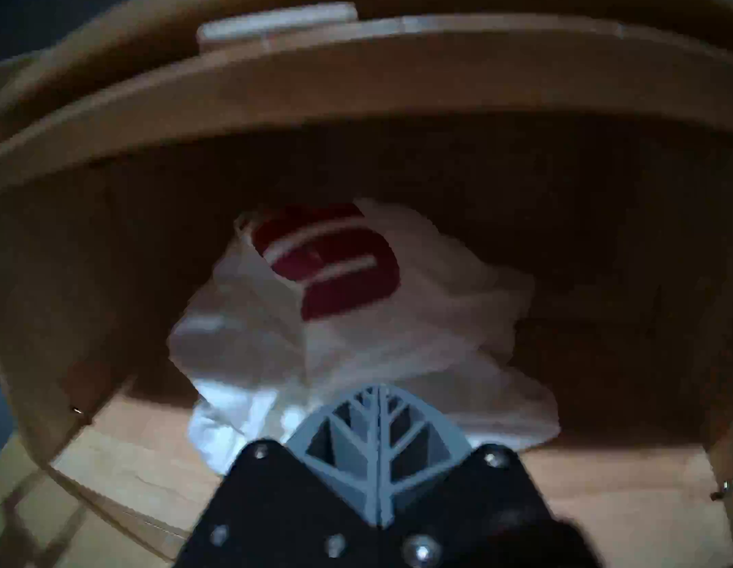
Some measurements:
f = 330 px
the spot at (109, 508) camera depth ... 6 in.
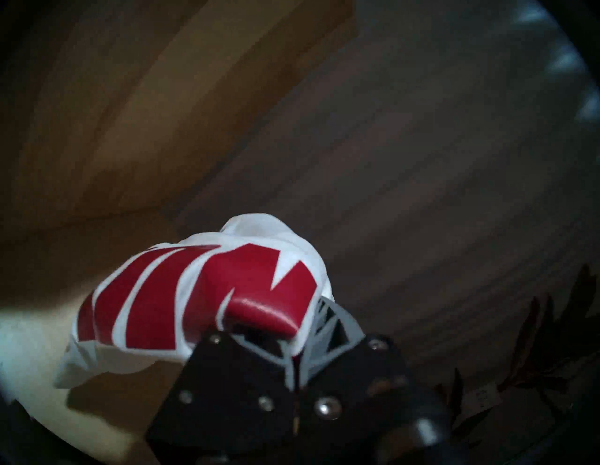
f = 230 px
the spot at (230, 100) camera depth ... 10 in.
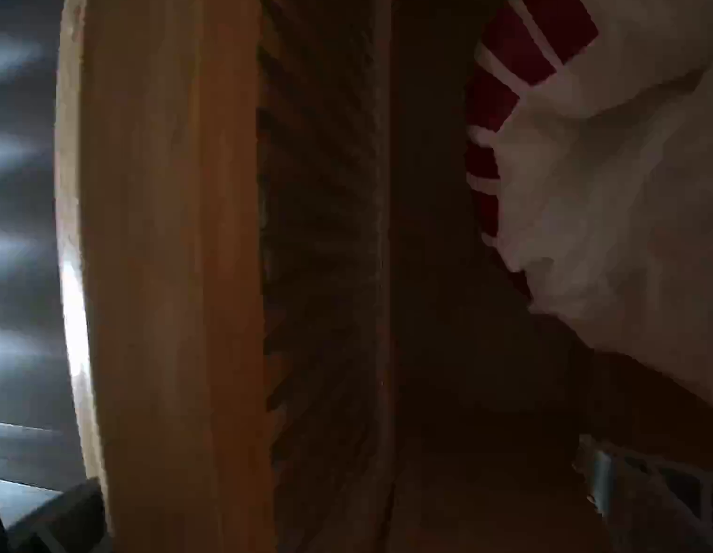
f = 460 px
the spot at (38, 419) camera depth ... 43 in.
